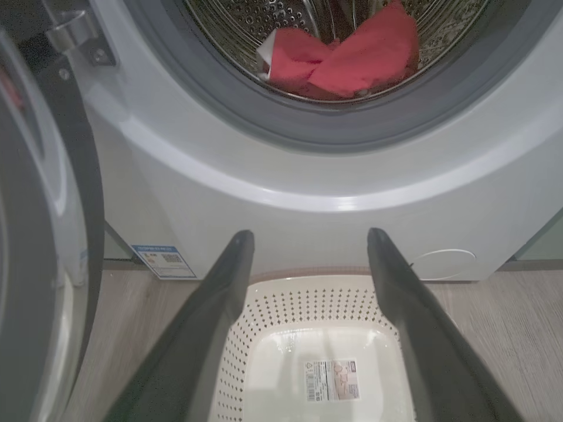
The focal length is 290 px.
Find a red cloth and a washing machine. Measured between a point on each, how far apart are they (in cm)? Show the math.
Red cloth: pixel (318, 71), depth ≈ 33.2 cm
Washing machine: pixel (446, 159), depth ≈ 33.5 cm
Offset in the image plane ≈ 18.1 cm
Depth offset = 33.5 − 33.2 = 0.3 cm
Distance = √(offset in the image plane² + depth offset²) = √(18.1² + 0.3²) = 18.1 cm
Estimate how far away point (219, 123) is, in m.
0.300
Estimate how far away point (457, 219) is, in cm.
39.7
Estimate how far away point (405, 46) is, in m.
0.311
